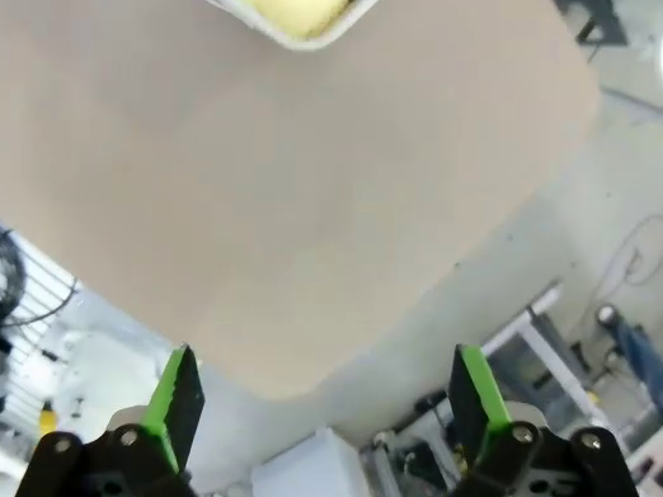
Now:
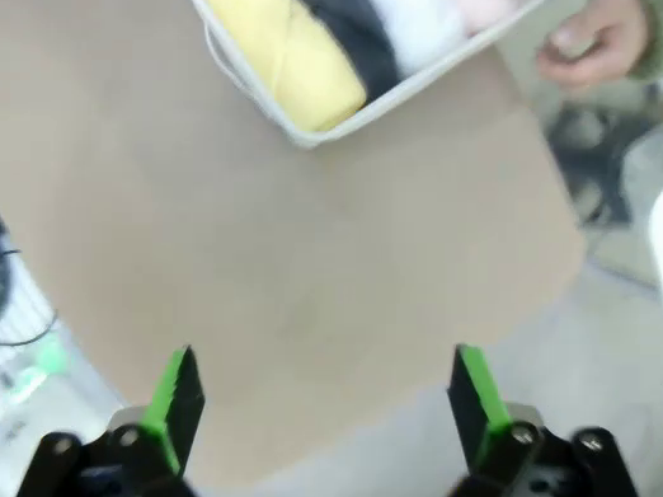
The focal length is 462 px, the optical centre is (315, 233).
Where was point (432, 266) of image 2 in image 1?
[451, 137]
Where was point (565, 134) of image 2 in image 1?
out of view
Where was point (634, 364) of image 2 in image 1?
[644, 178]
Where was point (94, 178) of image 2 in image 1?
[73, 139]
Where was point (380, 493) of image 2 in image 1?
[422, 340]
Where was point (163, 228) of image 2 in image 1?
[161, 167]
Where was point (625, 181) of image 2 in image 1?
[615, 4]
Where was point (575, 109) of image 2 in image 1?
out of view
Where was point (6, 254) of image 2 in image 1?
[6, 235]
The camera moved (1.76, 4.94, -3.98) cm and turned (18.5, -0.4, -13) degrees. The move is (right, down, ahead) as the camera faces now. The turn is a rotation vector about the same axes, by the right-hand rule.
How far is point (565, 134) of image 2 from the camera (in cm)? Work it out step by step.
In image 1: out of view, so can't triangulate
Depth: about 142.9 cm
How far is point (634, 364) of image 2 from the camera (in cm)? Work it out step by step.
In image 1: (644, 178)
Lens distortion: too large to triangulate
Depth: about 172.0 cm
